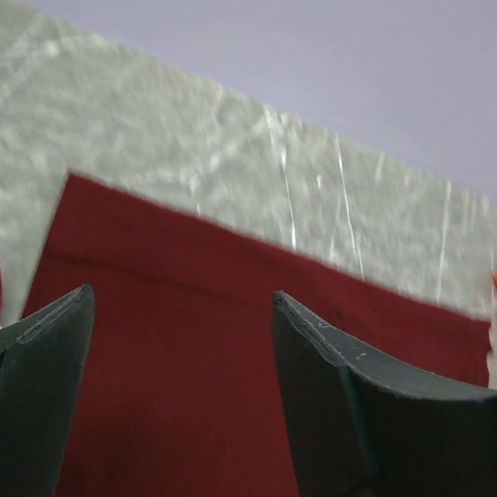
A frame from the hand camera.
1. Looking down the gripper's axis, how far ahead of the tips is the maroon cloth seen at (179, 416)?
43 millimeters.
2. Does the maroon cloth seen at (179, 416) lie left or right of the jaws?
Left.
